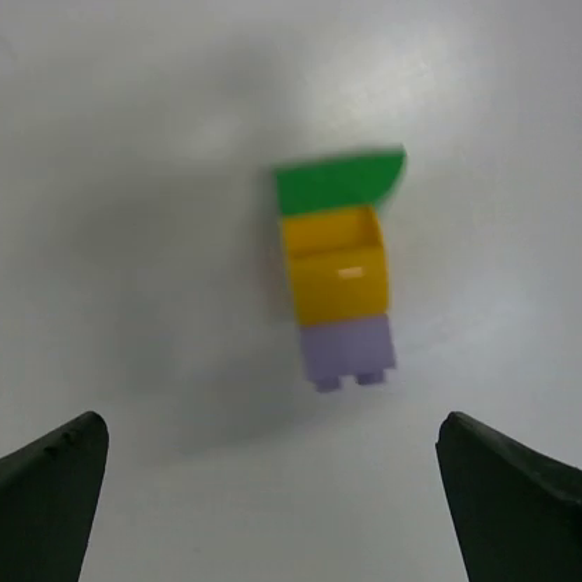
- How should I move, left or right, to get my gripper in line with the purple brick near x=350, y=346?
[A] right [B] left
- A
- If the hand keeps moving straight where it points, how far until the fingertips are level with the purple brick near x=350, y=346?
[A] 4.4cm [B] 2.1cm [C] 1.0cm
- A
